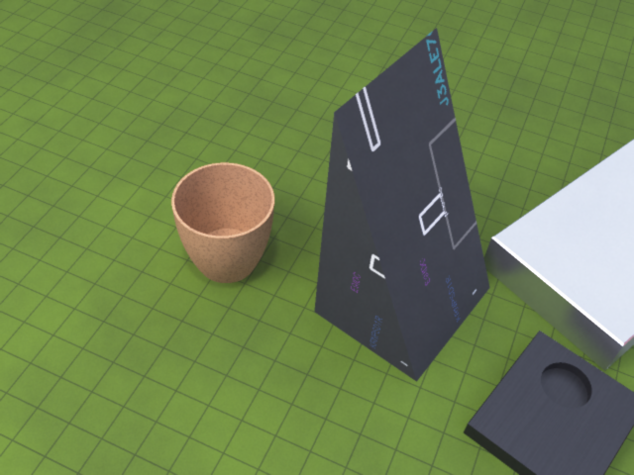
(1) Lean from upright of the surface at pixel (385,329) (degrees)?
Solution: 0°.
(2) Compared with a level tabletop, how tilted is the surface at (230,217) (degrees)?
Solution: 74°.
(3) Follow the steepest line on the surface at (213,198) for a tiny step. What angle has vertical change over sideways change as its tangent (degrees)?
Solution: 81°.
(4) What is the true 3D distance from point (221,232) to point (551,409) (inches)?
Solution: 8 inches.
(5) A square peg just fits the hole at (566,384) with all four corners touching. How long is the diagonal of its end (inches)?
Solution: 1 inch.
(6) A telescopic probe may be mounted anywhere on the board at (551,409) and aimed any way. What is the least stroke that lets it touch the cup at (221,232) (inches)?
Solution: 5 inches.
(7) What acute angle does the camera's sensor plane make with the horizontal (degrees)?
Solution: 40°.
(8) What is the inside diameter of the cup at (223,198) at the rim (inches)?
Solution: 2 inches.
